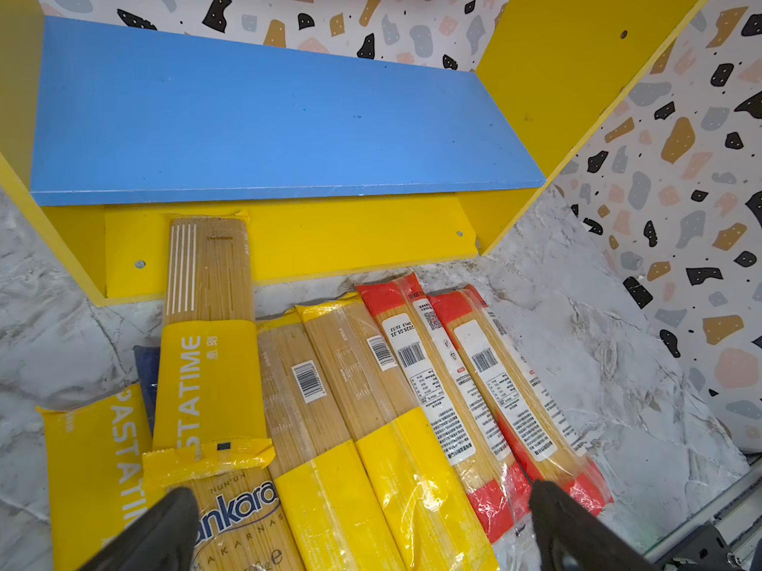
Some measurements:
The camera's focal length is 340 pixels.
Q1. To grab the yellow-ended bag at (x=97, y=437), do I steer left or right?
A1. left

Q2. Estimate how much forward motion is left before the fingertips draw level with the yellow-ended bag at (x=97, y=437). In cm, please. A rough figure will do. Write numbers in words.
A2. fourteen centimetres

